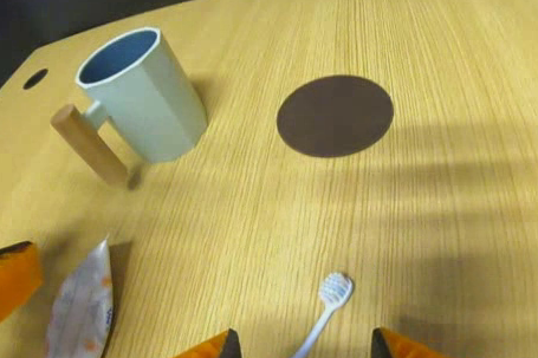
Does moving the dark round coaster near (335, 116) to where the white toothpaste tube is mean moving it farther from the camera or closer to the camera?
Closer.

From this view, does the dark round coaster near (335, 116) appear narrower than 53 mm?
No.

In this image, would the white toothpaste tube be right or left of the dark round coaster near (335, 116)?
Left.

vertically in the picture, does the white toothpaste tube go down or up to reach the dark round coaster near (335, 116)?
Up.

